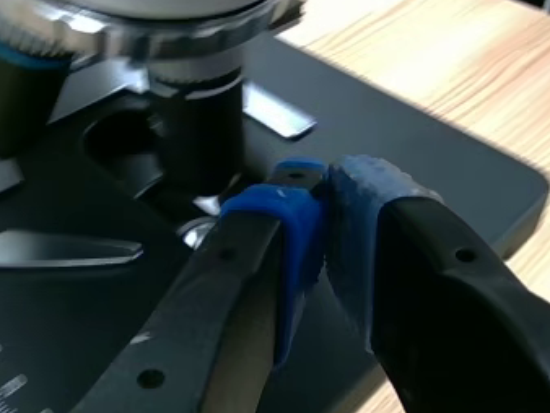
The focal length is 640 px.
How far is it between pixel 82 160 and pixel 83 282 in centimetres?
4.3

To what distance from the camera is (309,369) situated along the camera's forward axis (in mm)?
136

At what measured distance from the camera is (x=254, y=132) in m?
0.180

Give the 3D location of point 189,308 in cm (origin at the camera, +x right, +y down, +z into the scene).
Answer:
(-1.1, 1.3, 8.3)

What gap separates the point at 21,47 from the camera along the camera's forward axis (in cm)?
12.2

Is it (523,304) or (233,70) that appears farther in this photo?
(233,70)

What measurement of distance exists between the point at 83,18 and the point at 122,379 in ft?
0.206

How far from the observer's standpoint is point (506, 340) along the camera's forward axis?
78 mm

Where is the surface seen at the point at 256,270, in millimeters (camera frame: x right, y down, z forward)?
(-3, 9, 92)

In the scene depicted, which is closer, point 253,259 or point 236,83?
point 253,259

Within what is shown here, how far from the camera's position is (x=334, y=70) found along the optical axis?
0.659ft

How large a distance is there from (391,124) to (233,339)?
0.374 feet

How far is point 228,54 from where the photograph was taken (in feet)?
0.405

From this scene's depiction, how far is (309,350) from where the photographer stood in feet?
0.455

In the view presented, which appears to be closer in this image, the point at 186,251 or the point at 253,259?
the point at 253,259

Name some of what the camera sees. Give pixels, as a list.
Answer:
- blue band (13, 54)

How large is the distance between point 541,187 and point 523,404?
0.332 feet

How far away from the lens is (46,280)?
142mm
